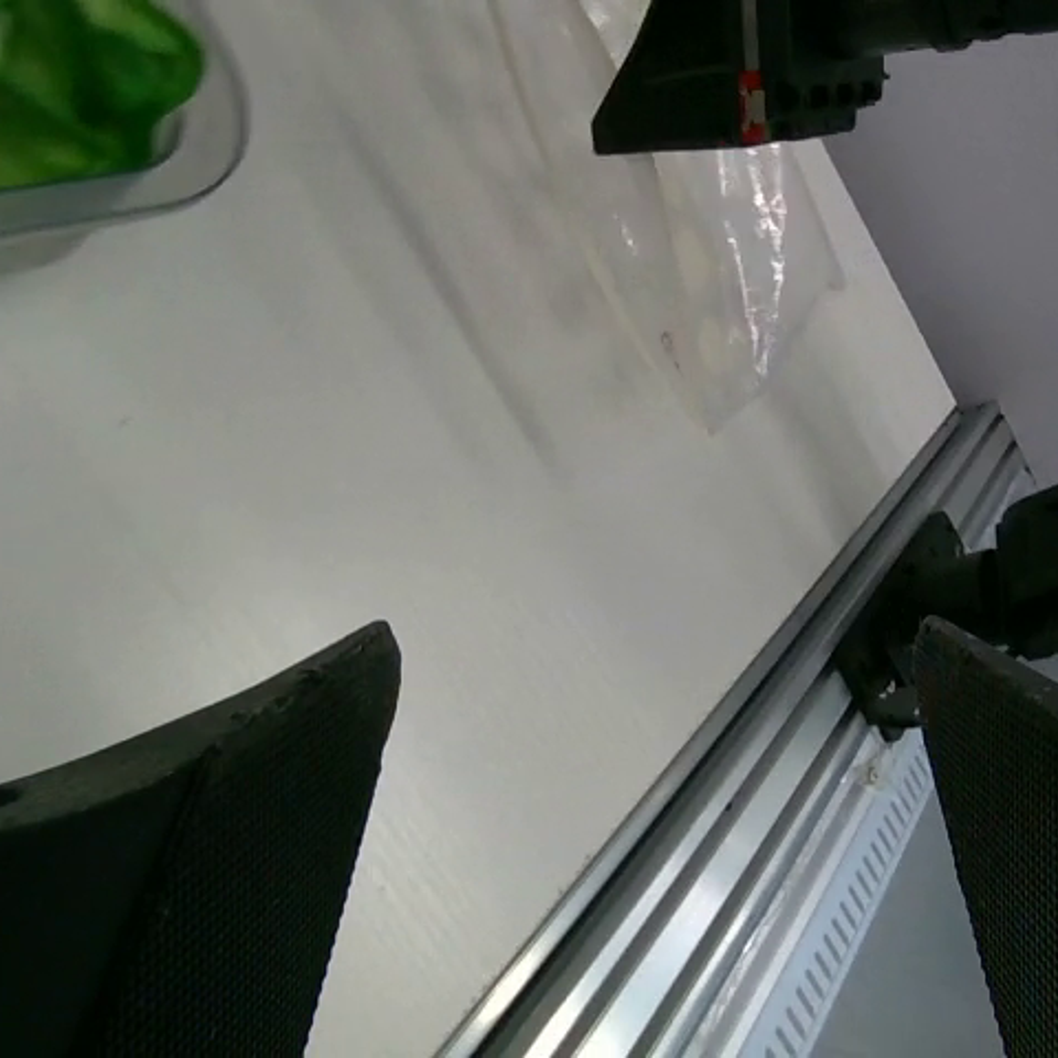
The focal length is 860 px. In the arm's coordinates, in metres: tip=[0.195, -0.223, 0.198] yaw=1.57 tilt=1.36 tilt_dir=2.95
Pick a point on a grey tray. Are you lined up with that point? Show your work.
Grey tray: pixel (16, 230)
Spot straight below the gripper: (267, 745)
Offset right in the image ≈ -0.101 m
Offset up in the image ≈ 0.098 m
Image right, in the arm's axes = (cos(yaw), sin(yaw)) = (cos(1.57), sin(1.57)) = (0.001, 1.000)
Image up, in the arm's axes = (-sin(yaw), cos(yaw)) = (-1.000, 0.001)
Move = offset right × image right + offset up × image up = -0.101 × (0.001, 1.000) + 0.098 × (-1.000, 0.001) = (-0.098, -0.101) m
Target = tip + move = (0.195, -0.223) + (-0.098, -0.101) = (0.097, -0.324) m
Distance to move = √((-0.098)² + (-0.101)²) = 0.141 m
Lined up (within 0.02 m)? 0.141 ≥ 0.02, so no
